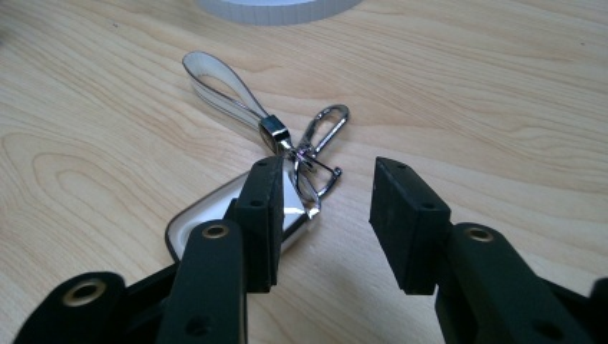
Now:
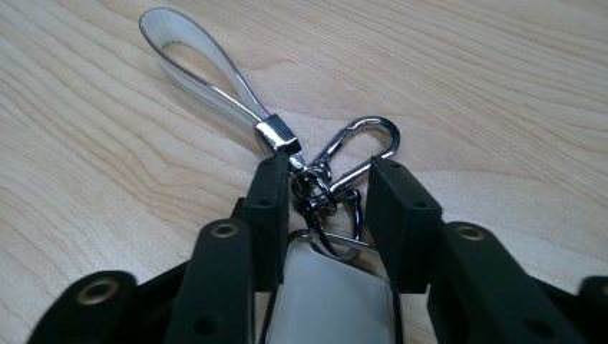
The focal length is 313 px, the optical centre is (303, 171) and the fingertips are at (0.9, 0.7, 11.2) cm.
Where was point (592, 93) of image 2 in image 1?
[481, 80]
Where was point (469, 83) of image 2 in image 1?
[399, 76]
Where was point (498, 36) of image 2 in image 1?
[419, 48]
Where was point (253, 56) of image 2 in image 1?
[254, 64]
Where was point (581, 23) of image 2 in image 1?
[475, 40]
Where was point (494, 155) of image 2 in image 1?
[413, 115]
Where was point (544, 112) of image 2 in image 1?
[448, 91]
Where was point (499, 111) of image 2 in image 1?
[418, 91]
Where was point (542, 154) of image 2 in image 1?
[446, 114]
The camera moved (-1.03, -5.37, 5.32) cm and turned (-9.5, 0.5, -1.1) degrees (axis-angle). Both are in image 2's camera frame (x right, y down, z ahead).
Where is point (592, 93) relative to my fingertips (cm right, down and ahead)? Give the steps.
Same point in image 1: (481, 80)
Lens distortion: small
Without the rotation = (481, 80) rotated by (9.5, -0.5, 1.1) degrees = (491, 25)
Shift in x = 491 - 592 = -101 px
Pixels from centre = 491 - 303 = 188 px
Depth = (focal length × move right - pixels from centre × move ahead) / shift = (313 × (-1.03) - 188 × 5.32) / (-101) = (-322.39 - 1000.16) / (-101) = -1322.55 / (-101) = 13.1 cm
Right of the camera = (x - centre x) × depth / focal length = (592 - 303) × 13.1 / 313 = 12.1 cm
Down from the camera = (y - centre y) × depth / focal length = (93 - 171) × 13.1 / 313 = -3.3 cm
From the fingertips = (right, down, depth) - fingertips = (12.1, -3.3, 13.1) - (0.9, 0.7, 11.2) = (11.2, -4.0, 1.9) cm
If I closed now, would that point be between the fingertips? no
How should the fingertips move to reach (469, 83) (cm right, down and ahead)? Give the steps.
Same point in image 1: (399, 76)
Lens distortion: small
Without the rotation = (399, 76) rotated by (9.5, -0.5, 1.1) degrees = (405, 18)
Shift in y = 18 - 83 = -65 px
Pixels from centre = 18 - 171 = -153 px
Depth = (focal length × move down - pixels from centre × move ahead) / shift = (313 × (-5.37) - (-153) × 5.32) / (-65) = (-1680.81 - (-813.96)) / (-65) = -866.85 / (-65) = 13.3 cm
Right of the camera = (x - centre x) × depth / focal length = (469 - 303) × 13.3 / 313 = 7.1 cm
Down from the camera = (y - centre y) × depth / focal length = (83 - 171) × 13.3 / 313 = -3.7 cm
From the fingertips = (right, down, depth) - fingertips = (7.1, -3.7, 13.3) - (0.9, 0.7, 11.2) = (6.2, -4.4, 2.1) cm
If I closed now, would that point be between the fingertips? no
